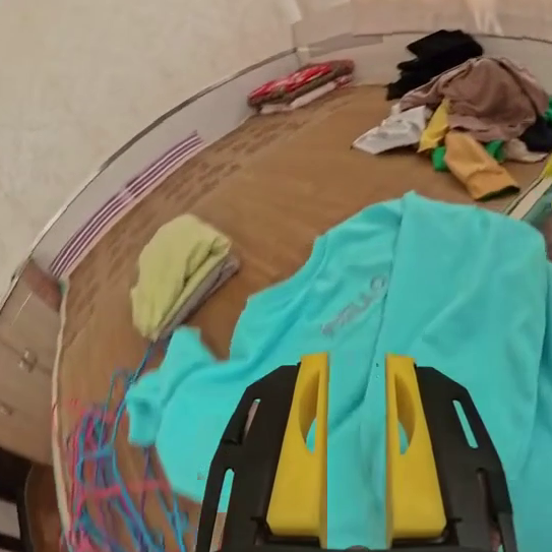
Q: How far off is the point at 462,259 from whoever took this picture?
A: Its depth is about 13.5 inches.
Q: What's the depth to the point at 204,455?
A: It's 13.1 inches away.
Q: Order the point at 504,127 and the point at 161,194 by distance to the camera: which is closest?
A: The point at 504,127 is closer to the camera.
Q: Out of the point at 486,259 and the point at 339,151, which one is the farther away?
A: The point at 339,151 sits farther back.
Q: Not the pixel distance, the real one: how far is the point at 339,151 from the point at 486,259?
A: That's roughly 27.1 inches.
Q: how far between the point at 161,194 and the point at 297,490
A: They're about 71.5 inches apart.
